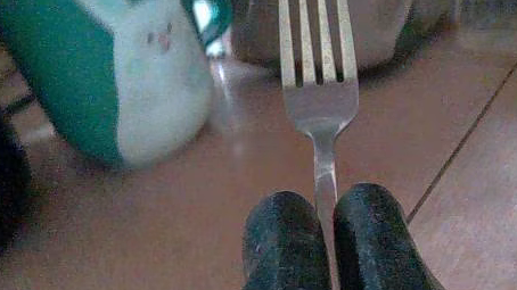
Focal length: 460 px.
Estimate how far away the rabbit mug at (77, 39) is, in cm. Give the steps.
Real size ≈ 6.8 cm
Endpoints: (13, 57), (183, 10)
Apparent size = √((183 - 13)² + (57 - 10)²) = 176 px
Distance from the camera = focal length × real size / apparent size = 460 × 6.8 / 176 = 17.8 cm
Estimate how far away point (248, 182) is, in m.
0.19
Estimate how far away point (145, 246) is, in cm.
17.3
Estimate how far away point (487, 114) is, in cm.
19.9
